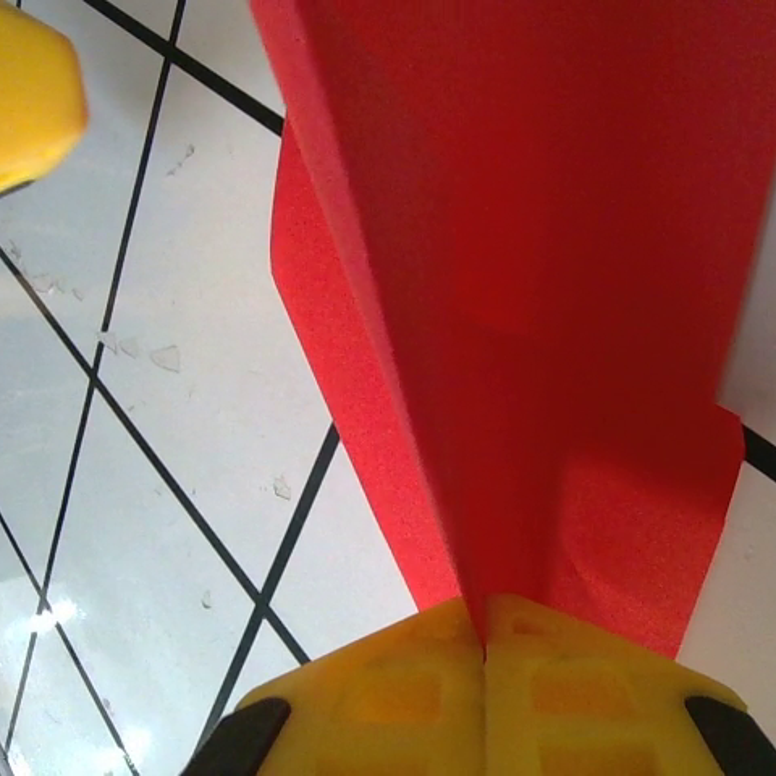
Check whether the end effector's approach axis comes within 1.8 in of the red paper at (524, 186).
no
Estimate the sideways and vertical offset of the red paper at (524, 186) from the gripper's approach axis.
6 mm right, 58 mm up
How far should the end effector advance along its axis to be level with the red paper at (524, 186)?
30 mm
